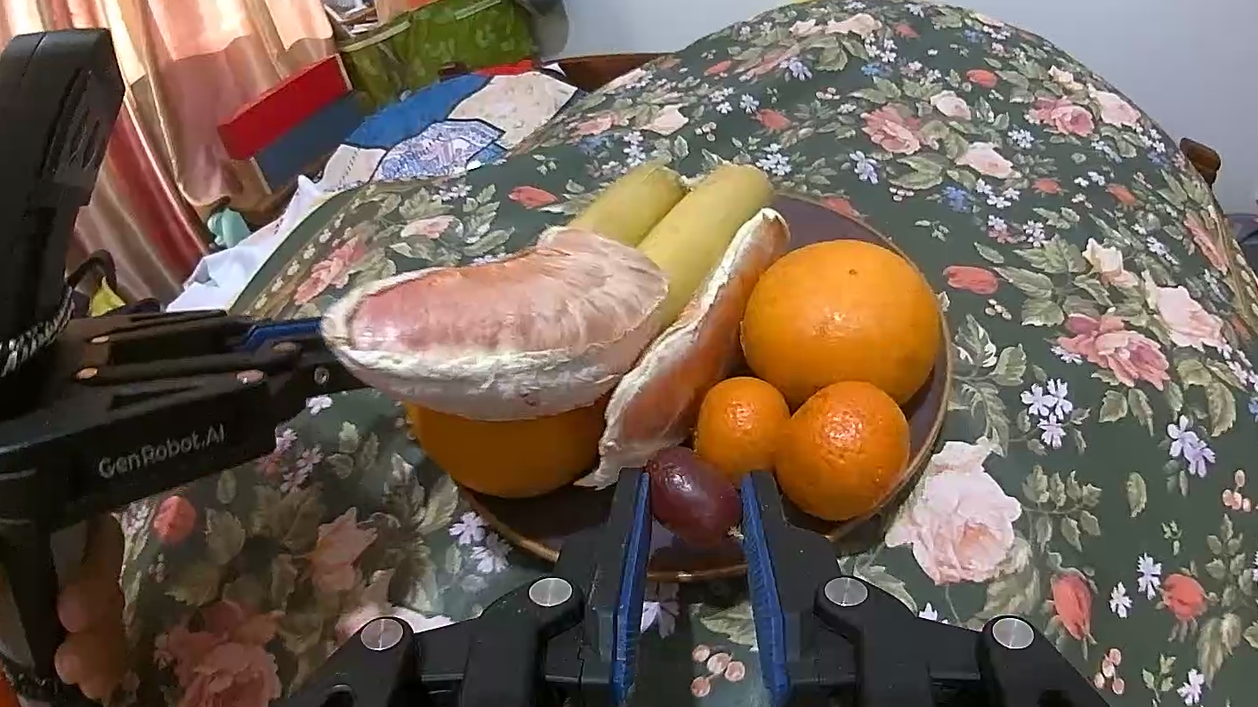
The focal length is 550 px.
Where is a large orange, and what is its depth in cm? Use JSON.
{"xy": [841, 309], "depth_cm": 15.4}
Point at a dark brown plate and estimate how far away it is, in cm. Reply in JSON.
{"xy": [539, 521], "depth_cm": 15.3}
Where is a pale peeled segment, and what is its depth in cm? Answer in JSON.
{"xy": [535, 333], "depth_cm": 11.7}
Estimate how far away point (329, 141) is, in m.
0.863
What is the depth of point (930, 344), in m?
0.157
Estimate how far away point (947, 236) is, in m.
0.258
